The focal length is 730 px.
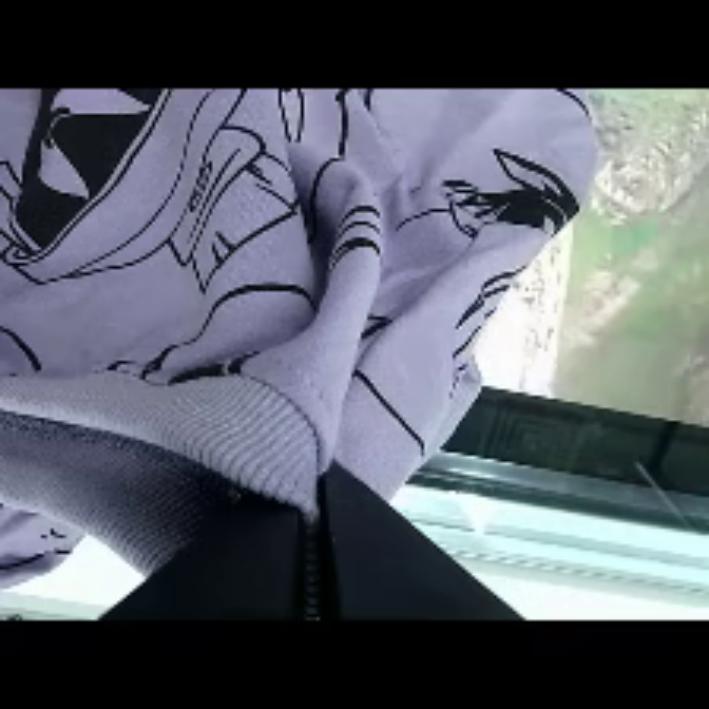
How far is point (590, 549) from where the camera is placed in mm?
398

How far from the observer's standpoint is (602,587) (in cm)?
40.7

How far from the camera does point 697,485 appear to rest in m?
0.381

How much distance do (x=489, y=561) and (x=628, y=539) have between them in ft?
0.247

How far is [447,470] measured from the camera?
1.252ft

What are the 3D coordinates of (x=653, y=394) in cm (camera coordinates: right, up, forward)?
(17.2, 0.0, 36.3)

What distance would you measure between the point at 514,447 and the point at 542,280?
0.089m

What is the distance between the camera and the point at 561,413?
368 millimetres

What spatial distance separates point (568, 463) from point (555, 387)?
0.146 feet

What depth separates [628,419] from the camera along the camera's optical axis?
0.369 meters

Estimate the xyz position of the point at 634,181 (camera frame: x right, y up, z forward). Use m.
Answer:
(0.145, 0.094, 0.323)

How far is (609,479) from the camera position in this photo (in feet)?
1.253

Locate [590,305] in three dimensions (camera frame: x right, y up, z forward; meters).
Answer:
(0.135, 0.042, 0.347)

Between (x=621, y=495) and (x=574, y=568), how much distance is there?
0.164ft

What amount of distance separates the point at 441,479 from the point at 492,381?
0.060 meters

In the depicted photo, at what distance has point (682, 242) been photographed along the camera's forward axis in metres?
0.333

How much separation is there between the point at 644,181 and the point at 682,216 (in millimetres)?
25

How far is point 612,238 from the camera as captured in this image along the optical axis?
0.334 meters
